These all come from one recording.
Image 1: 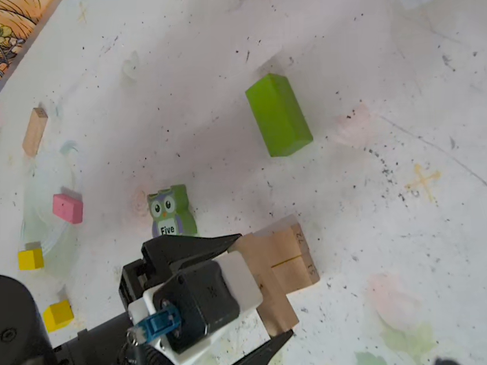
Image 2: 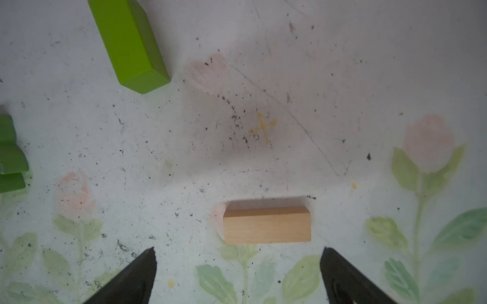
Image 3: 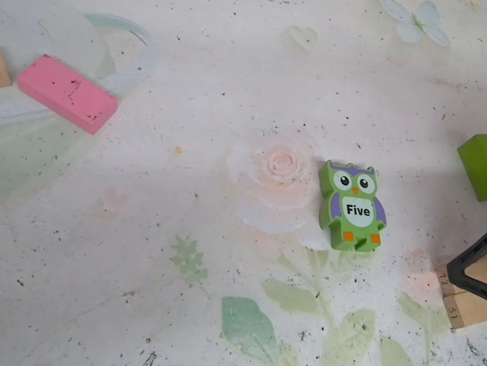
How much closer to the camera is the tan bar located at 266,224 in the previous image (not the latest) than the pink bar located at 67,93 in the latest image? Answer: 5.4 inches
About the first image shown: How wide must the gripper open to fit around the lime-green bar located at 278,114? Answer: About 1.5 inches
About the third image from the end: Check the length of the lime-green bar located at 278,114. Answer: About 2.6 inches
